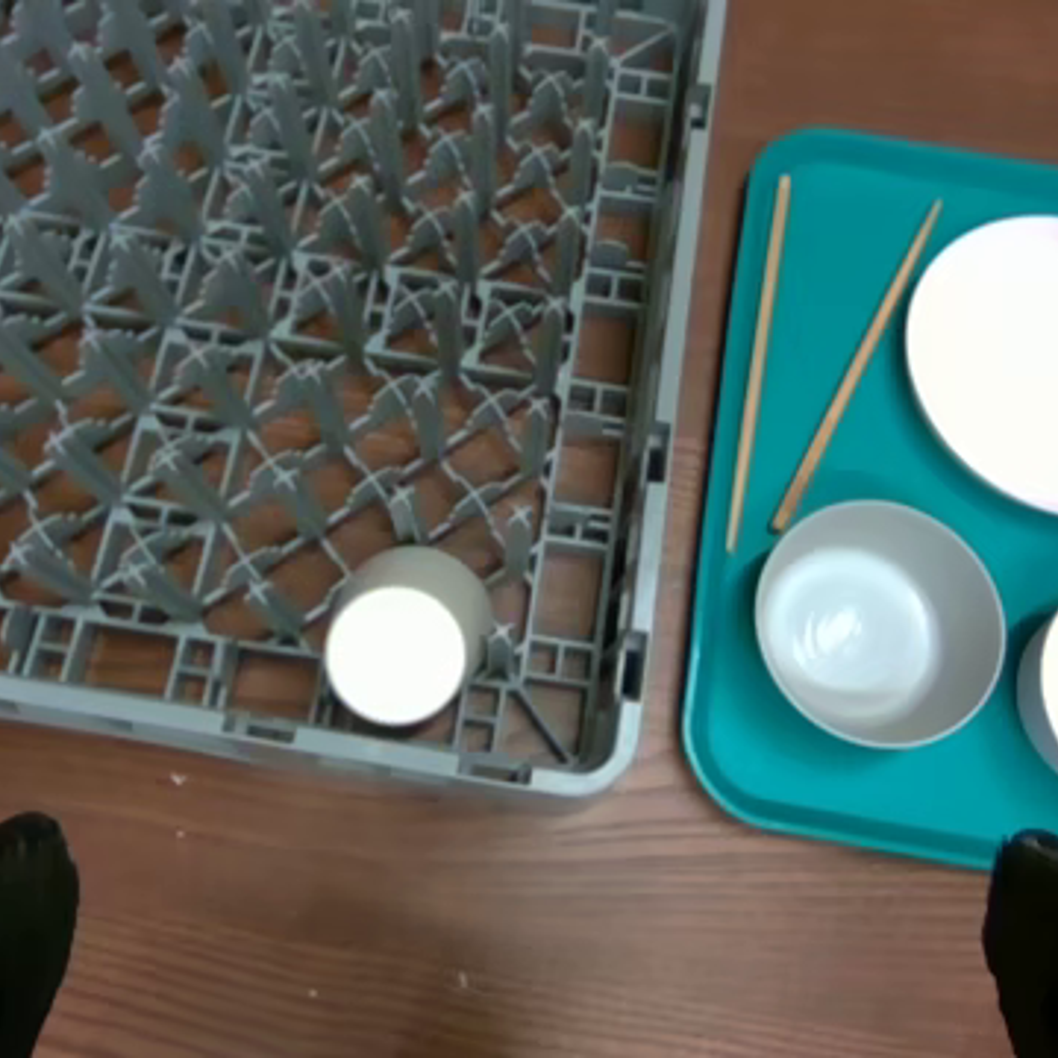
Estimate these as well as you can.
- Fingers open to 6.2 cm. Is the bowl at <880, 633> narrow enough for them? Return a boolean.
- false
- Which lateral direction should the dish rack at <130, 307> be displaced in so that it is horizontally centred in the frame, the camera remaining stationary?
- right
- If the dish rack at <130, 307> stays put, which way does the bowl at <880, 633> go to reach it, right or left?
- left
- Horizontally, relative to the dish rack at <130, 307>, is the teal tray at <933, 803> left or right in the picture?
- right
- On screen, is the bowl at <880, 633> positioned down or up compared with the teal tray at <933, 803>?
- up
